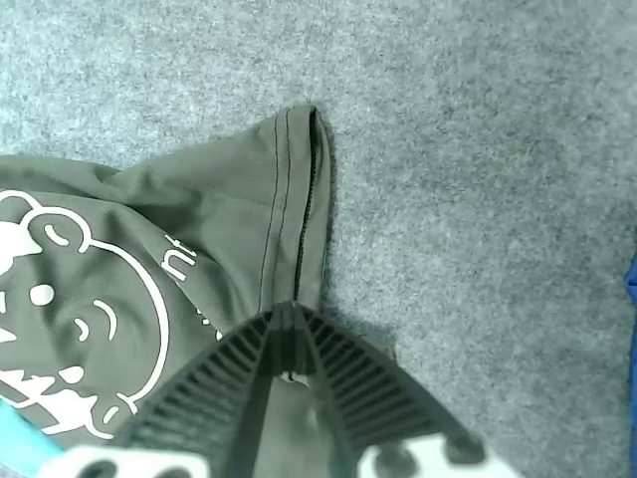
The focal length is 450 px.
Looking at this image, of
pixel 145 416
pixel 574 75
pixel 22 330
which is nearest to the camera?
pixel 145 416

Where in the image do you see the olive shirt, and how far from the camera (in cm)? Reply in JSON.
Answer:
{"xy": [149, 250], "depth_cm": 21.5}

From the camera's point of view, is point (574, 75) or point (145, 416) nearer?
point (145, 416)

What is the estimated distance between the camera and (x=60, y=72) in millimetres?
244

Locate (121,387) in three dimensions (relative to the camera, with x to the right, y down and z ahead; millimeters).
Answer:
(-96, 73, 222)

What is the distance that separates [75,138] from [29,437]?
0.16m

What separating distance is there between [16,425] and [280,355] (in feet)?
0.63

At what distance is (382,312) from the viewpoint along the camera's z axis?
0.799 ft

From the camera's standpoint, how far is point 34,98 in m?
0.25

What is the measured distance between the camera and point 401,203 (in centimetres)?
23.8

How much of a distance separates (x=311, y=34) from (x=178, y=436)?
0.685 feet

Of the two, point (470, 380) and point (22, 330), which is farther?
point (470, 380)

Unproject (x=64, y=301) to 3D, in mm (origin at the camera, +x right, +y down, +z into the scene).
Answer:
(-118, 28, 209)

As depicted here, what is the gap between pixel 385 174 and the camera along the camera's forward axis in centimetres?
23.7

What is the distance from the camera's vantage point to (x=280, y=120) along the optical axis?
0.23m

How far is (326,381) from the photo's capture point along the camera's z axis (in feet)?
0.32

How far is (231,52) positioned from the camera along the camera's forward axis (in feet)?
0.78

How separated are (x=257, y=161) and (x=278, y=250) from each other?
4.6 cm
